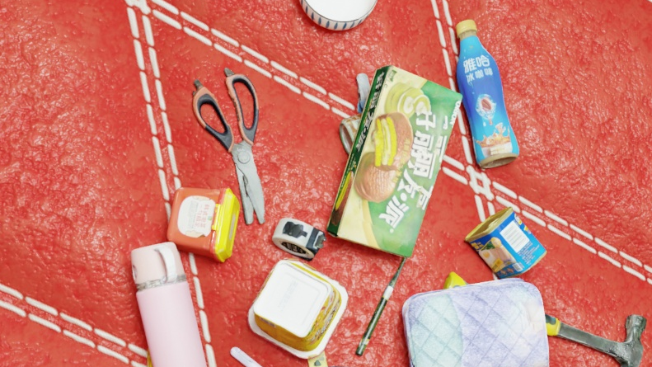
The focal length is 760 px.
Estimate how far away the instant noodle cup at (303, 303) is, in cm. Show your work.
Opposite edges: (318, 271), (277, 345)
Real span parallel to the image plane ~ 10.9 cm
Span in the image = sqrt((318 - 277)**2 + (345 - 271)**2) = 85 px
Distance = focal length * real span / span in the image = 760 * 10.9 / 85 = 97.5 cm
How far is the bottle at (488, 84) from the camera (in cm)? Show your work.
Opposite edges: (464, 20), (500, 166)
Real span parallel to the image plane ~ 22.4 cm
Span in the image = sqrt((500 - 464)**2 + (166 - 20)**2) = 150 px
Distance = focal length * real span / span in the image = 760 * 22.4 / 150 = 113.5 cm
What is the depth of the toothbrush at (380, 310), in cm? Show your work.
Opposite edges: (405, 257), (357, 355)
Real span parallel to the image plane ~ 15.6 cm
Span in the image = sqrt((405 - 357)**2 + (355 - 257)**2) = 109 px
Distance = focal length * real span / span in the image = 760 * 15.6 / 109 = 108.8 cm
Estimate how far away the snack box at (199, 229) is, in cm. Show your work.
Opposite edges: (220, 189), (220, 262)
Real span parallel to the image plane ~ 9.6 cm
Span in the image = 262 - 189 = 73 px
Distance = focal length * real span / span in the image = 760 * 9.6 / 73 = 99.9 cm
